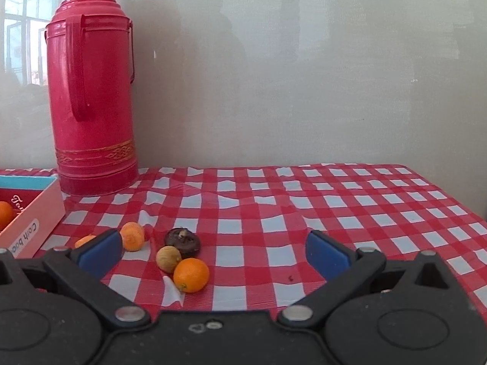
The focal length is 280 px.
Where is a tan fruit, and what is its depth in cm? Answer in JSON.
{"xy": [168, 258], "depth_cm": 26.3}
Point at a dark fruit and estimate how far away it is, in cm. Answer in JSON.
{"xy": [183, 242], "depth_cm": 28.9}
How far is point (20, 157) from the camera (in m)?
0.570
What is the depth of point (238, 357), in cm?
4.4
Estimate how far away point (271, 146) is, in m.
0.567
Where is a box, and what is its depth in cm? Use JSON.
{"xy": [30, 227], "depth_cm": 27.0}
